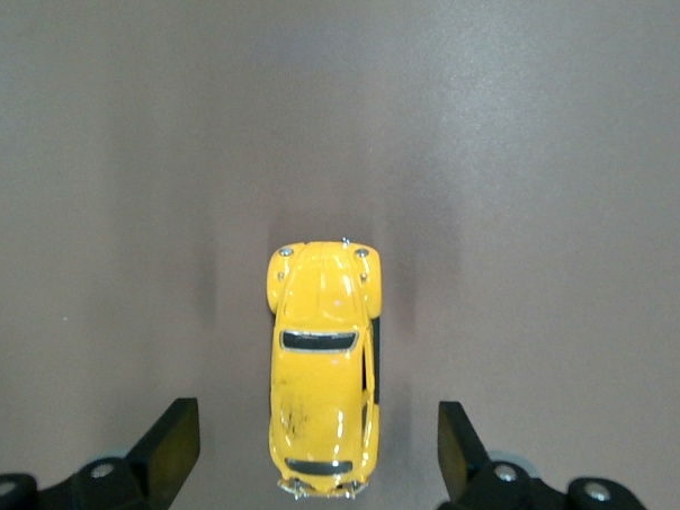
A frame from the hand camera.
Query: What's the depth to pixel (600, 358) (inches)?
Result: 7.1 inches.
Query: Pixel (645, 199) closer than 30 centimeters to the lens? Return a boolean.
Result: True
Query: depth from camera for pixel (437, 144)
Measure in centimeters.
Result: 18.0 centimeters.
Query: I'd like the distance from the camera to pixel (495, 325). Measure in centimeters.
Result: 18.2 centimeters.
